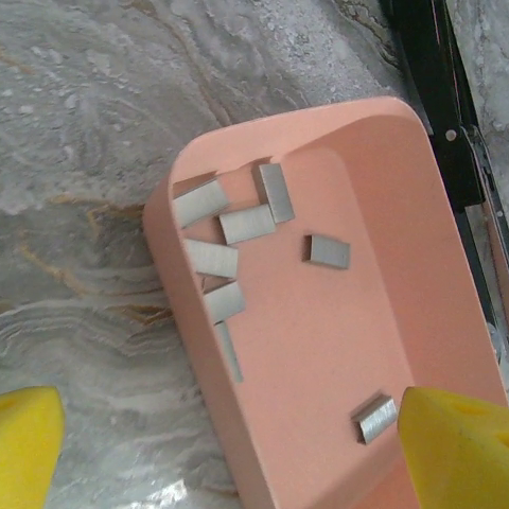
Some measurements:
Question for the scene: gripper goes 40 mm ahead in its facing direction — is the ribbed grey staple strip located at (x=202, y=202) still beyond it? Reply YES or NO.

YES

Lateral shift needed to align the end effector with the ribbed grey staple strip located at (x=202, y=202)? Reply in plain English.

Around 12 mm to the left.

